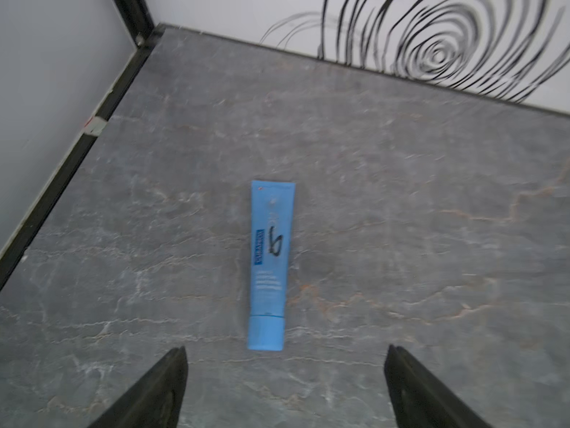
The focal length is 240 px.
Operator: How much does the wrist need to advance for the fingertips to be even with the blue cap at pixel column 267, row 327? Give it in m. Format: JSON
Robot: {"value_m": 0.070}
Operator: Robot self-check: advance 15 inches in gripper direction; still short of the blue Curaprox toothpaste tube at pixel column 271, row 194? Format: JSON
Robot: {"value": false}
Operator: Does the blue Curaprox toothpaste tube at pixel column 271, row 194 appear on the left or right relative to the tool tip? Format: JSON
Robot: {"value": "left"}
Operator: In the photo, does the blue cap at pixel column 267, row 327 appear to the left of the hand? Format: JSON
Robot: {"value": true}
